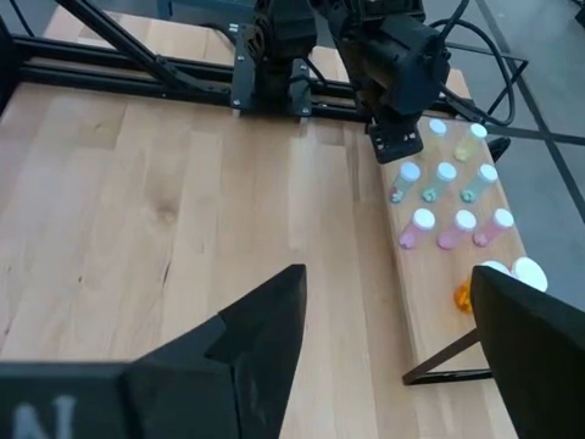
From the camera's view, the hand is located, with respect to the bottle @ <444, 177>, on the left.
Along the image's vertical axis, the white cap @ <523, 270> is displaced from the bottle in this direction: down.
To be in the horizontal centre of the wrist-camera image, the white cap @ <523, 270> would need to be nudged to the left.
